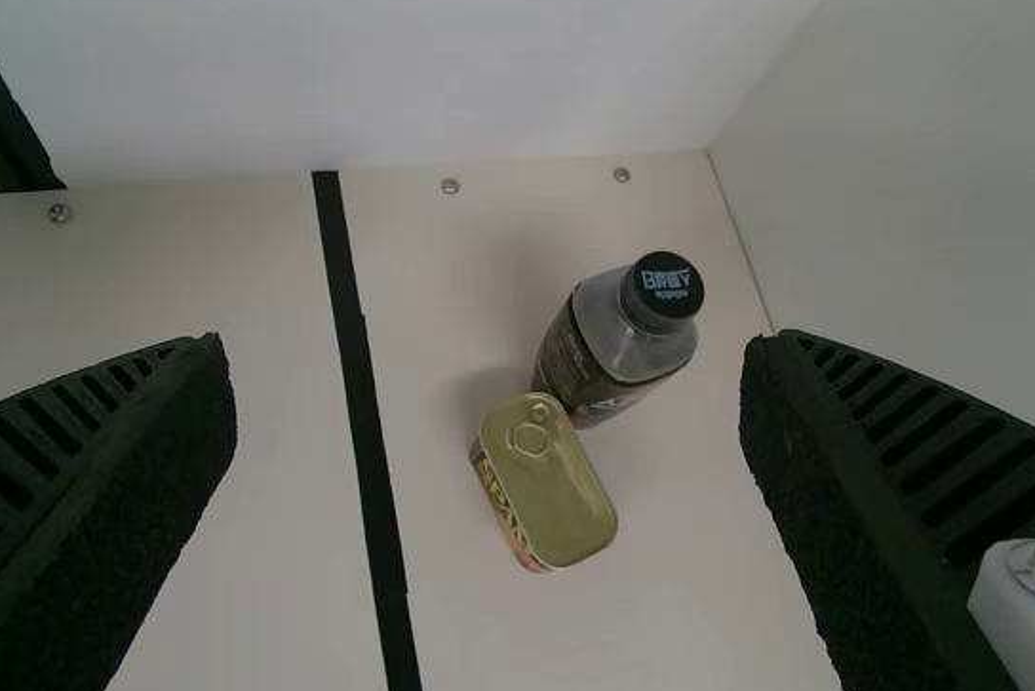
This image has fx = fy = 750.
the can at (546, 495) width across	6.1 centimetres
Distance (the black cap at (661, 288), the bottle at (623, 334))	3.4 centimetres
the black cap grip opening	4.2 centimetres
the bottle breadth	6.6 centimetres
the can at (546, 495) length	10.0 centimetres
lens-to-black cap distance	36.9 centimetres
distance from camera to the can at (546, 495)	43.2 centimetres
